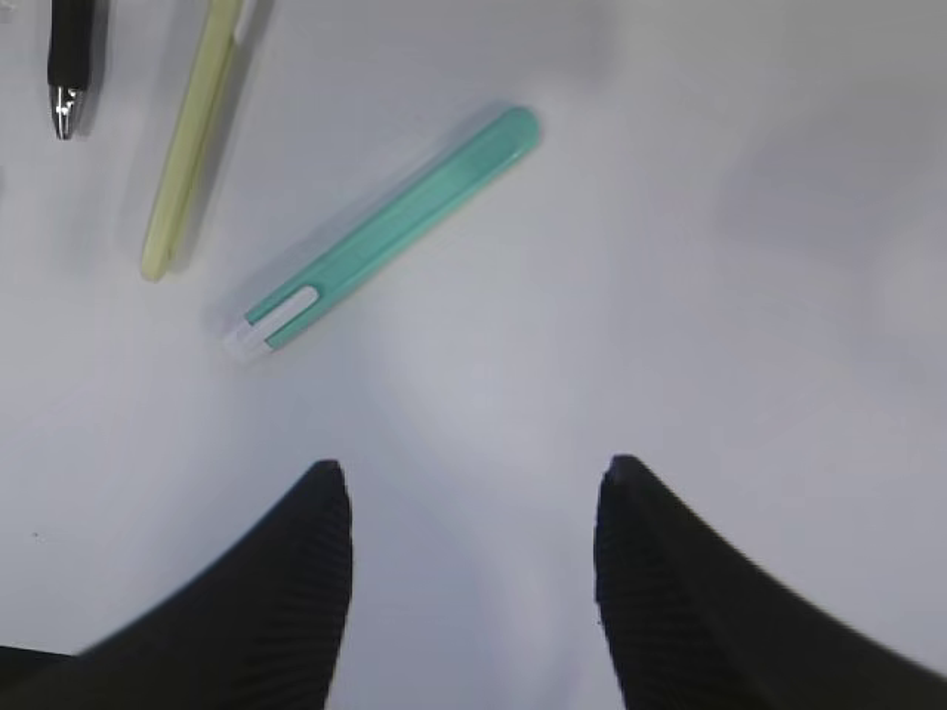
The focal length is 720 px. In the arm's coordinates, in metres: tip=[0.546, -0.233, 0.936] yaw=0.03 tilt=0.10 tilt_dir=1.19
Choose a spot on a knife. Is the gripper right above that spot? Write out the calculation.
Knife: at (388, 225)
Spot straight below the gripper: (445, 265)
Gap right in the picture ~ -0.019 m
Gap up in the picture ~ 0.016 m
Picture right, in the arm's axes = (cos(yaw), sin(yaw)) = (cos(0.03), sin(0.03)) = (1.000, 0.030)
Picture up, in the arm's axes = (-sin(yaw), cos(yaw)) = (-0.030, 1.000)
Move = gap right * picture right + gap up * picture up = -0.019 * (1.000, 0.030) + 0.016 * (-0.030, 1.000) = (-0.019, 0.015) m
Goal = tip + move = (0.546, -0.233) + (-0.019, 0.015) = (0.527, -0.218) m
Distance to move = sqrt((-0.019)**2 + 0.015**2) = 0.024 m
Lined up (within 0.02 m)? 0.024 >= 0.02, so no
